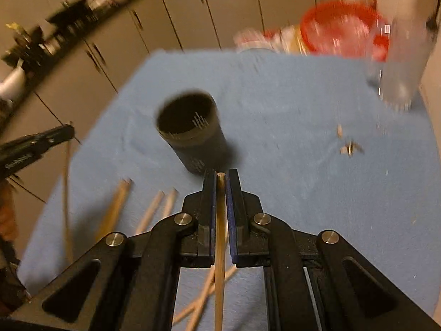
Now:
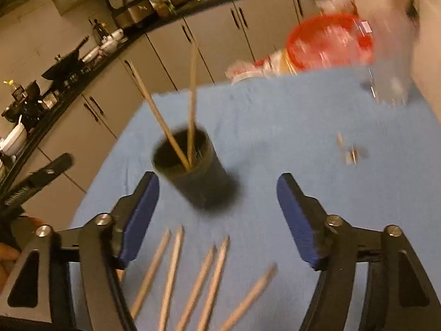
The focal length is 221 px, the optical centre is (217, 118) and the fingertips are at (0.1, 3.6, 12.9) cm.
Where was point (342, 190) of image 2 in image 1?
[333, 180]
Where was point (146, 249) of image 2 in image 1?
[136, 207]
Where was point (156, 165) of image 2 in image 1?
[158, 124]
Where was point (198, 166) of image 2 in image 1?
[200, 132]
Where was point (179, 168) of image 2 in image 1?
[180, 131]
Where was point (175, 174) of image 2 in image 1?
[176, 136]
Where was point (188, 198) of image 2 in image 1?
[185, 161]
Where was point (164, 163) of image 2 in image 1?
[166, 123]
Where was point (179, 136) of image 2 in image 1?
[185, 100]
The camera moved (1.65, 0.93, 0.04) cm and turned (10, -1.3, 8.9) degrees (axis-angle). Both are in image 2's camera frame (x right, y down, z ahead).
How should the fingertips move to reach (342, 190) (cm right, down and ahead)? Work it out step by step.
Same point in image 1: (333, 180)
Lens distortion: too large to triangulate
Depth by eye ~ 24.5 cm
Right of the camera ~ 16.5 cm
Down from the camera ~ 9.5 cm
From the fingertips = (right, down, depth) - fingertips = (16.5, 9.5, 24.5) - (0.1, 3.6, 12.9) = (16.4, 5.9, 11.6) cm
Between the fingers? no
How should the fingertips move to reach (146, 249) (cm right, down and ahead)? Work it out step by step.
Same point in image 1: (136, 207)
Lens distortion: too large to triangulate
Depth by eye ~ 27.9 cm
Right of the camera ~ -10.8 cm
Down from the camera ~ 19.9 cm
From the fingertips = (right, down, depth) - fingertips = (-10.8, 19.9, 27.9) - (0.1, 3.6, 12.9) = (-10.9, 16.3, 15.0) cm
Between the fingers? no
